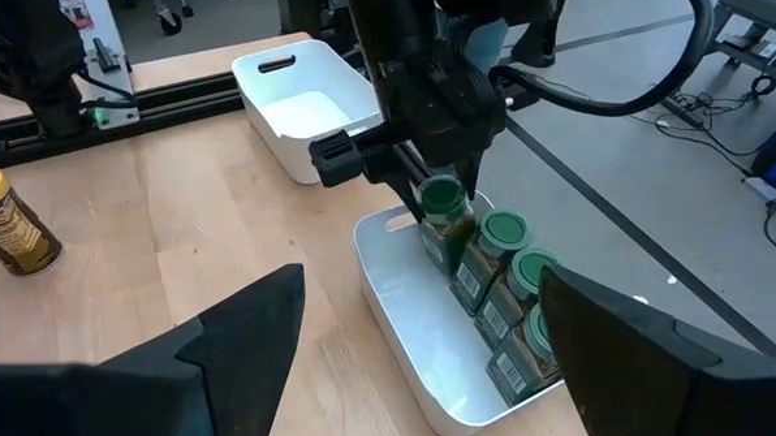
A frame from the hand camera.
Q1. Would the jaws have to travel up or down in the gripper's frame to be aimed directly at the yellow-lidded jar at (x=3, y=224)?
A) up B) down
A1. B

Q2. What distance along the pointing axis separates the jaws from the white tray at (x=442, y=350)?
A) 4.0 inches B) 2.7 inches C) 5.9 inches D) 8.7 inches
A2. D

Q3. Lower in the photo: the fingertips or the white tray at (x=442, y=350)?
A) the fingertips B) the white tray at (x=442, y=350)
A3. B

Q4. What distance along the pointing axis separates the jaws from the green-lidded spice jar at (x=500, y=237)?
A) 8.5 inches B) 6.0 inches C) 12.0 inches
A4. A

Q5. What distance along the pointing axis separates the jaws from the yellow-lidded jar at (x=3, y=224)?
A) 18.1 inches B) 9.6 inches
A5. B

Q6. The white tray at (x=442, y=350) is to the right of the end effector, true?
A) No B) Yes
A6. B

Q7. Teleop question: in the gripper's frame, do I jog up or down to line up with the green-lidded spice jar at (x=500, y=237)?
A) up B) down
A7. B

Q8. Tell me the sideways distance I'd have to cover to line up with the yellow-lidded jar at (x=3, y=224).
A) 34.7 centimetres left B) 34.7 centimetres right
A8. A

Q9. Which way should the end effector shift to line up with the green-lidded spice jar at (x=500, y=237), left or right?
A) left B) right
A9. B

